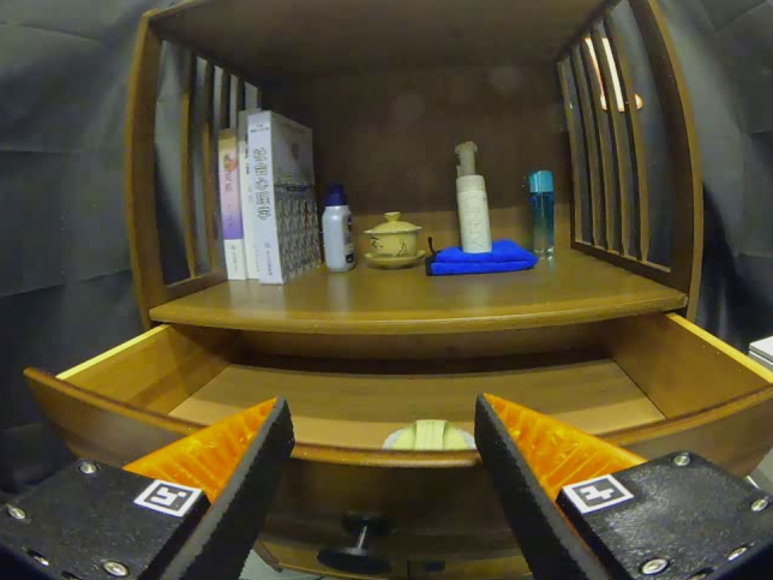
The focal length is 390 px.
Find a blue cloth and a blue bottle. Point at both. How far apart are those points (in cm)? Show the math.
Blue cloth: at (509, 257), depth ≈ 49.5 cm
Blue bottle: at (541, 185), depth ≈ 54.4 cm
Gap in the image plane ≈ 13.8 cm
Depth gap = 54.4 - 49.5 = 4.9 cm
Total distance = √(gap in the image plane² + depth gap²) = √(13.8² + 4.9²) = 14.6 cm
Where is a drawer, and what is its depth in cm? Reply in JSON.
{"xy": [642, 383], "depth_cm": 30.8}
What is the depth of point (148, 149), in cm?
35.9
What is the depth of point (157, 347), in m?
0.338
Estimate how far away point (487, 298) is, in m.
0.369
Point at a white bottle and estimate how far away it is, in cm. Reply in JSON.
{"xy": [339, 247], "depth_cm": 56.1}
